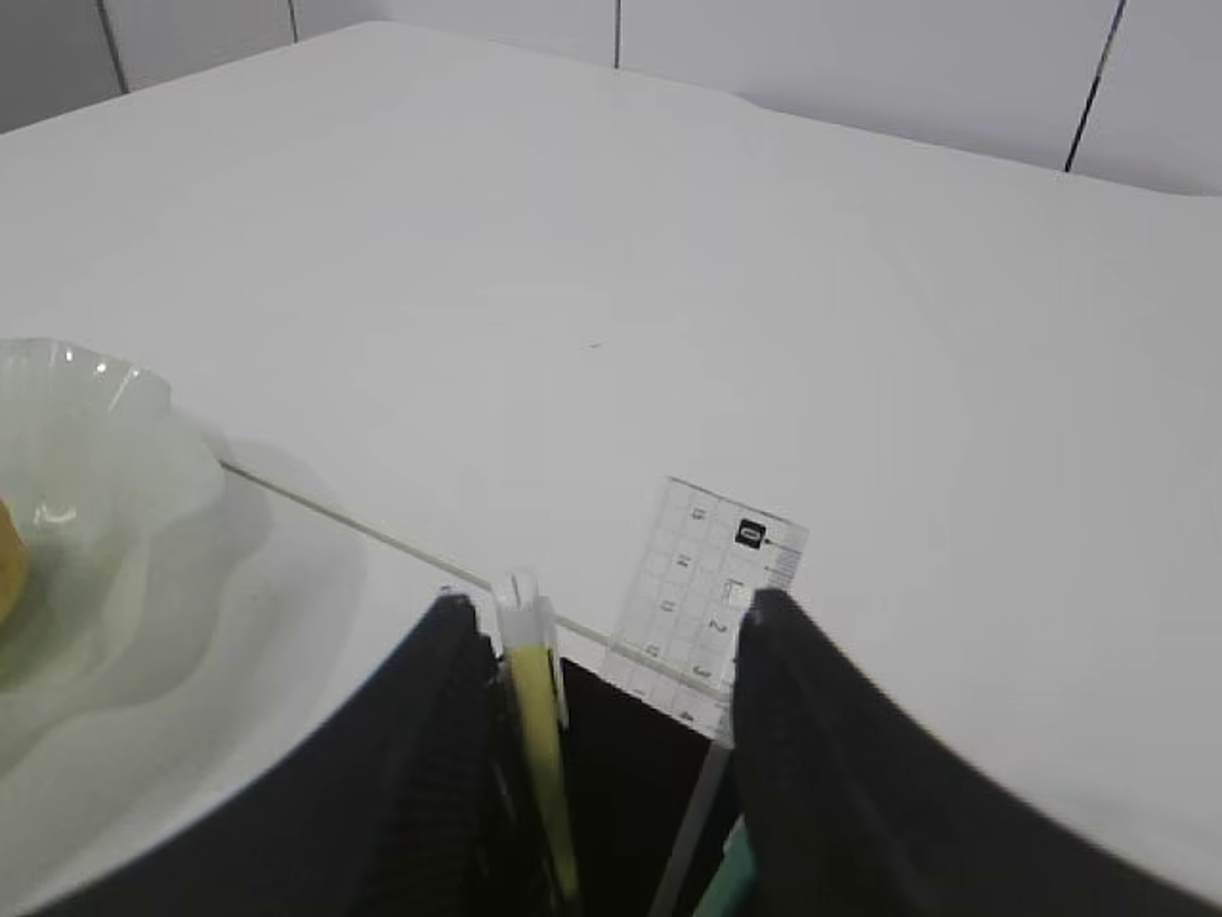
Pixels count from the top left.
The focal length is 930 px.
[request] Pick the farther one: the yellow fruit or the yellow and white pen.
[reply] yellow fruit
